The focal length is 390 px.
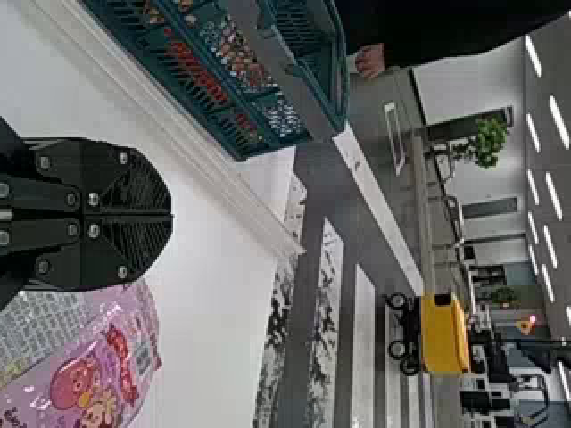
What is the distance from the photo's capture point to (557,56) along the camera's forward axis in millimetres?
6360

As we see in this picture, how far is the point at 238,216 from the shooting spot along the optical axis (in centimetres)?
53.5

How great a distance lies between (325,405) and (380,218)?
8.317 ft

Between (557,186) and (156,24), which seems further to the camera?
(557,186)

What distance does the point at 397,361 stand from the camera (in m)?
4.11

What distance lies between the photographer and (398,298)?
419.1 cm

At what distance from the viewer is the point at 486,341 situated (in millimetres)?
7817

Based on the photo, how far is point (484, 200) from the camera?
11.16 meters

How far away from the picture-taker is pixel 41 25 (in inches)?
12.75

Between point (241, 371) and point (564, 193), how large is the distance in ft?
29.00

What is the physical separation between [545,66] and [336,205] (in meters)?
6.46

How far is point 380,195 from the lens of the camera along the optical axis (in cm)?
469.1

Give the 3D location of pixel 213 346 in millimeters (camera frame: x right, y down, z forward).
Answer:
(-83, 153, 448)

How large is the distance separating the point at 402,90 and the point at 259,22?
26.879 feet

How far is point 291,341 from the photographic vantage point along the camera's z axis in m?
2.17

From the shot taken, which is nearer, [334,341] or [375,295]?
[334,341]

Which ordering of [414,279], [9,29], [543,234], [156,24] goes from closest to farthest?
[9,29] < [156,24] < [414,279] < [543,234]

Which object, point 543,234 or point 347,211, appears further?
point 543,234

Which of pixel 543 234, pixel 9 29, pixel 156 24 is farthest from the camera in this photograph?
pixel 543 234

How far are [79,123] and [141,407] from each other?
25.8 centimetres

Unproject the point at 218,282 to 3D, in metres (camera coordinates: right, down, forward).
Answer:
(-0.082, 0.084, 0.477)

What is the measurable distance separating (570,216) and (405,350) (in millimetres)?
5650

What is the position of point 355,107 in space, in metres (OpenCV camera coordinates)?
(0.786, -1.181, 4.289)
